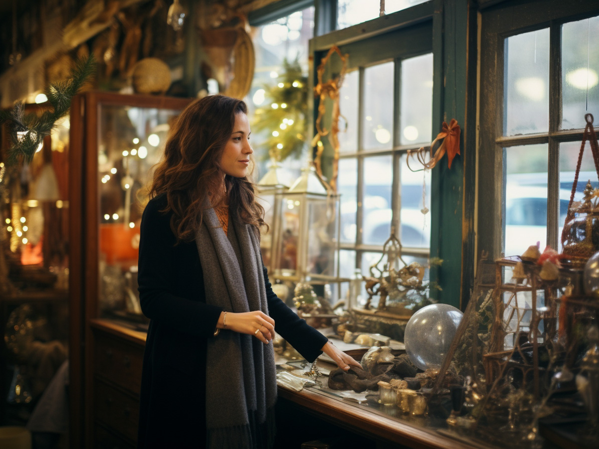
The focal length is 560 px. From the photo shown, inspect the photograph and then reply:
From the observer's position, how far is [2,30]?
5.81 meters

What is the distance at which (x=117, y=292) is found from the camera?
136 inches

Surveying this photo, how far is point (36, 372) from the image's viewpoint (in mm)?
4044

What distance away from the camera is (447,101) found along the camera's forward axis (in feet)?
7.32

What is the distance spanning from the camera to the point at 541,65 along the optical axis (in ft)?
6.62

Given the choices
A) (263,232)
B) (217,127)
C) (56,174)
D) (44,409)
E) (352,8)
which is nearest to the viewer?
(217,127)

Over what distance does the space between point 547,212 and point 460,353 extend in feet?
2.07

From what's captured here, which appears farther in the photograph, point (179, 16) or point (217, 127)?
point (179, 16)

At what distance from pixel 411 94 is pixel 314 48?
2.14 ft

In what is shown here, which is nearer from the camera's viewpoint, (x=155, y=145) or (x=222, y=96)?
(x=222, y=96)

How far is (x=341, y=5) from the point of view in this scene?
9.86 feet

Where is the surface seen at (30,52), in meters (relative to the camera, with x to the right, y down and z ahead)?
(-2.46, -1.57, 5.16)

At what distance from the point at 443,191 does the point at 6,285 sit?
10.9 ft

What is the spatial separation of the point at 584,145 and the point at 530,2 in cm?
61

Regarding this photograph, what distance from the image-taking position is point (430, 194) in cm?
235

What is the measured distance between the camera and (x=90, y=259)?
10.8 feet

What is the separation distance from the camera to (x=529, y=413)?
1404 millimetres

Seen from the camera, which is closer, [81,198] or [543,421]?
[543,421]

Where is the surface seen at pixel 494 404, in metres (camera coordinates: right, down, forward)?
(0.51, 0.47, 1.48)

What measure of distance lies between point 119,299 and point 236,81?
152 cm

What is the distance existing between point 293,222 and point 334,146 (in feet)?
1.42

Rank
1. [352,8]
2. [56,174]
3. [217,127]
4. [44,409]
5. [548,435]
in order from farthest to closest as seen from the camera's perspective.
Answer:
[56,174]
[44,409]
[352,8]
[217,127]
[548,435]

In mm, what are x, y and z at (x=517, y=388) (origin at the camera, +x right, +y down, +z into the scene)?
(612, 462, 1577)
